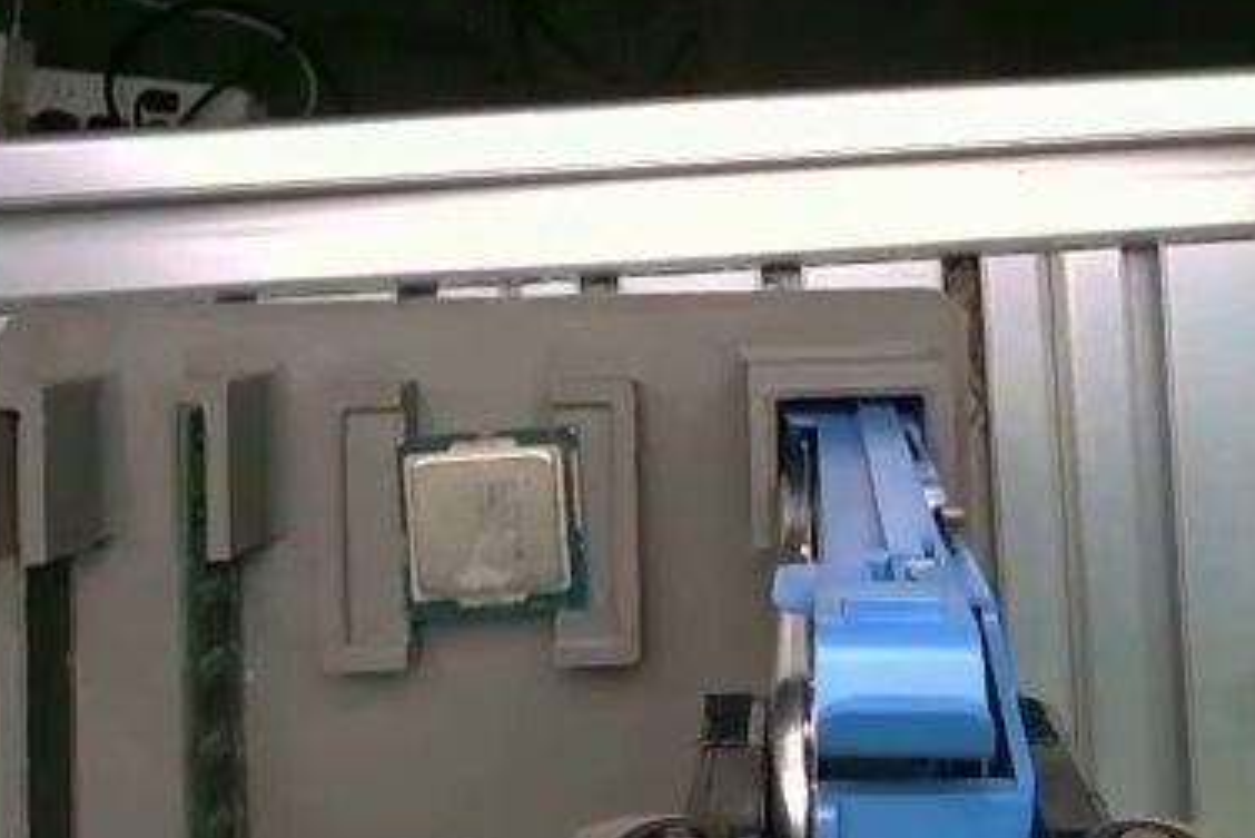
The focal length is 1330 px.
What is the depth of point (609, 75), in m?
1.123
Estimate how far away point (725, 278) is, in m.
0.292
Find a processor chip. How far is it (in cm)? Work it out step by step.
Position in the image: (488, 499)
Edges: (405, 526), (578, 517)
Span in the image = √((578 − 405)² + (526 − 517)²) = 173 px
True span ≈ 3.5 cm
Depth = focal length × true span ÷ span in the image = 1330 × 3.5 ÷ 173 = 26.9 cm
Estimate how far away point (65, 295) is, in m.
0.286
